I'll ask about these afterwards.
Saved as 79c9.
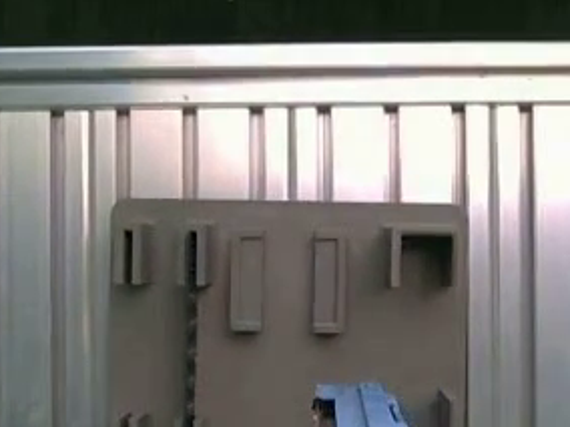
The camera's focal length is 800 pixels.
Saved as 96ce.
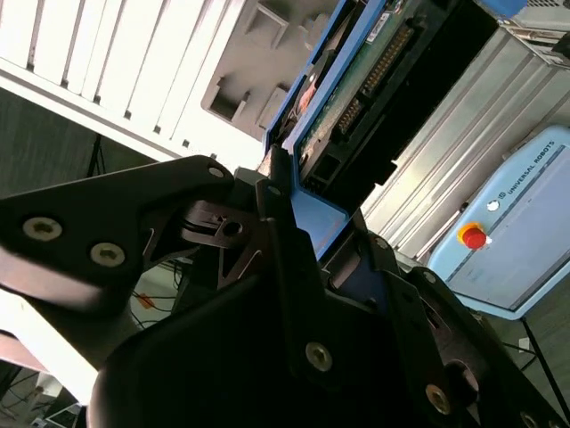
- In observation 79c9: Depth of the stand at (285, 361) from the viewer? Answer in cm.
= 45.4
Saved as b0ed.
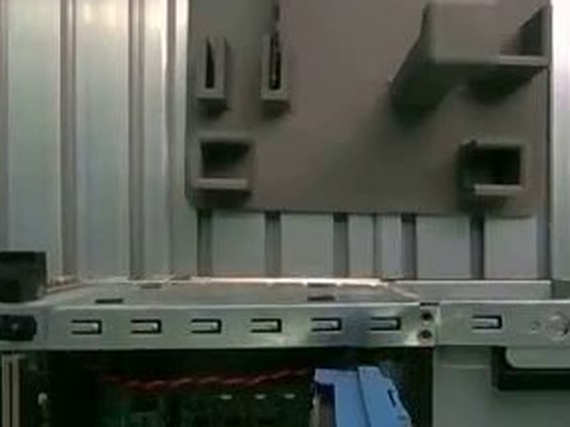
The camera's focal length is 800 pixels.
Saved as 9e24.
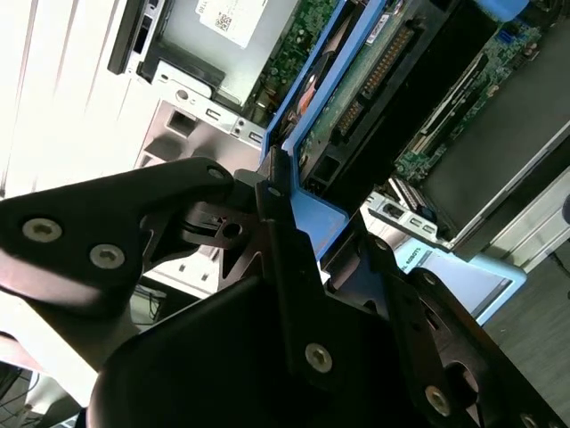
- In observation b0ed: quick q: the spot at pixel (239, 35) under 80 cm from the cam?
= yes
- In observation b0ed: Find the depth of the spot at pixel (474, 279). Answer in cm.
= 45.6
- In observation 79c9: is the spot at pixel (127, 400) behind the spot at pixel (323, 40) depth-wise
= no
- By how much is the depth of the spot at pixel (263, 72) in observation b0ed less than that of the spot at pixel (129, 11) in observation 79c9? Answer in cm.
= 87.9
